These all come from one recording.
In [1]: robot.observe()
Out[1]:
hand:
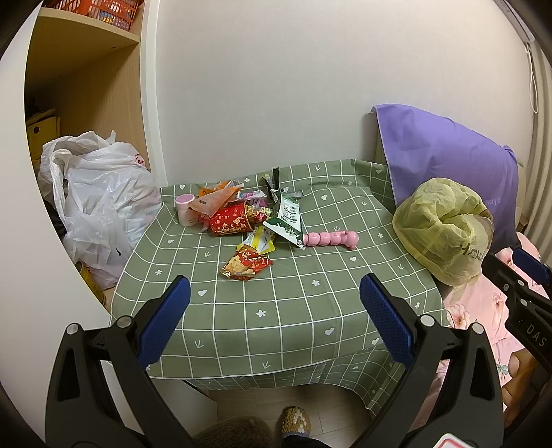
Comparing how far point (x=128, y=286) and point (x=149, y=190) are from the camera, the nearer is point (x=128, y=286).
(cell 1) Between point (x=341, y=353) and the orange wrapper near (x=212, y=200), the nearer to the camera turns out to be point (x=341, y=353).
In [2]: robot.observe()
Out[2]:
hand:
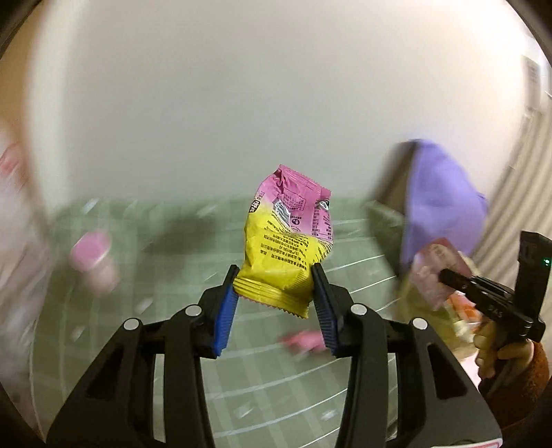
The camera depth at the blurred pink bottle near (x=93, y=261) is 0.175 m.
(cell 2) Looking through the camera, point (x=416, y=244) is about 0.381 m away.
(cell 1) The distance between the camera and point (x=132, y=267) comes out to 0.329 m.
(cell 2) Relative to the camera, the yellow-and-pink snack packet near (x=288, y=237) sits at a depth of 0.130 m.
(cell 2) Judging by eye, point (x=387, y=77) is 0.256 m from the camera.
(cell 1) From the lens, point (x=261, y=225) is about 0.456 m away.
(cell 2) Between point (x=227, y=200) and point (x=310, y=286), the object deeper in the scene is point (x=227, y=200).
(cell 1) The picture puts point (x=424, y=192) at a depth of 0.369 m.
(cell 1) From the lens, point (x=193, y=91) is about 0.423 m away.
